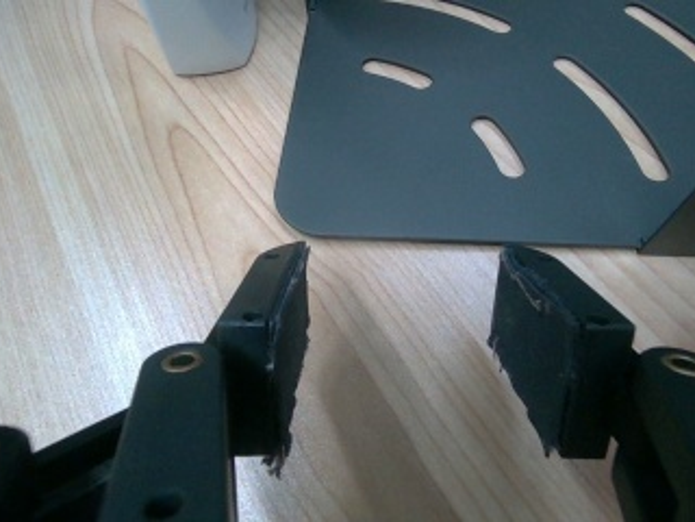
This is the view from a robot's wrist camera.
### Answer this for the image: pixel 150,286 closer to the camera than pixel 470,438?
no

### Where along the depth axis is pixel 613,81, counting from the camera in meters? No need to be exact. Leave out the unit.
0.15

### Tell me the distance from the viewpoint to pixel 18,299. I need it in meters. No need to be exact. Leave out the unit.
0.13

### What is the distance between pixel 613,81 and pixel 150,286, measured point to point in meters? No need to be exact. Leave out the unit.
0.16

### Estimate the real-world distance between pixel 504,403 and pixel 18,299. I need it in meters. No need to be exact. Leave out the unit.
0.13

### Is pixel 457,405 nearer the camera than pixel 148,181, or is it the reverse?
pixel 457,405

